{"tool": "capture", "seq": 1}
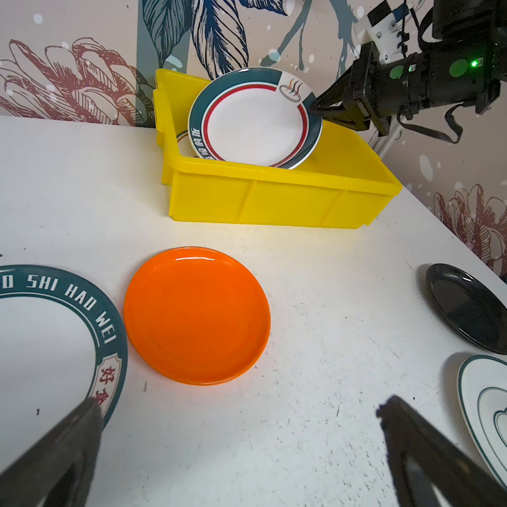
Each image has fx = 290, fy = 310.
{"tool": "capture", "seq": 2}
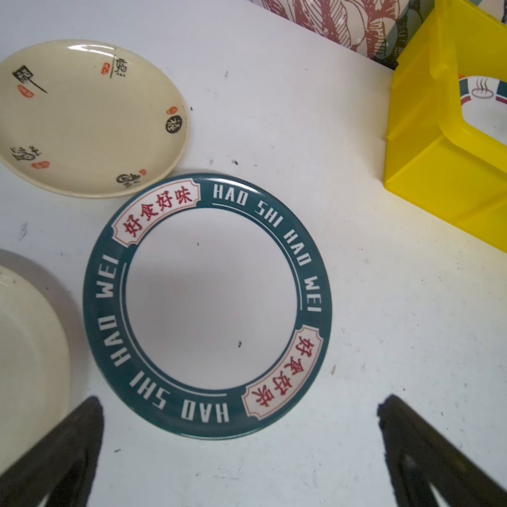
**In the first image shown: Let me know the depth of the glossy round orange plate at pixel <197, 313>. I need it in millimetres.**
approximately 302 millimeters

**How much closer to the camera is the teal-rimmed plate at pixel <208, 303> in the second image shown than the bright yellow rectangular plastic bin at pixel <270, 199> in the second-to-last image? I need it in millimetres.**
181 millimeters

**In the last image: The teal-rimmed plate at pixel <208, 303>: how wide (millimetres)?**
approximately 179 millimeters

